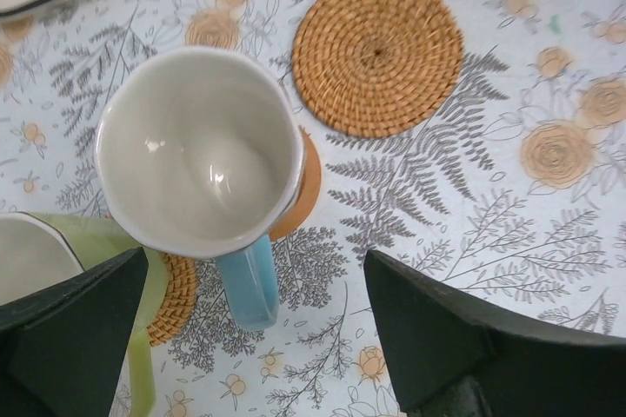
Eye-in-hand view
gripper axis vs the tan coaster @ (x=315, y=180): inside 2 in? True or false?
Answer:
False.
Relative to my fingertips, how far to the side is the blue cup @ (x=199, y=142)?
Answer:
Left by 3.4 cm.
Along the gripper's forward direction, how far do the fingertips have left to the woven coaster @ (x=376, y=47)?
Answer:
15.7 cm.
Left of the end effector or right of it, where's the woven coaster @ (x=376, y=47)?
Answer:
Right.
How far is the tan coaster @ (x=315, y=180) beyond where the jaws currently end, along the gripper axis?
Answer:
9.4 cm.
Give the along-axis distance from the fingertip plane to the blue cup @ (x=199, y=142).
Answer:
9.7 cm.
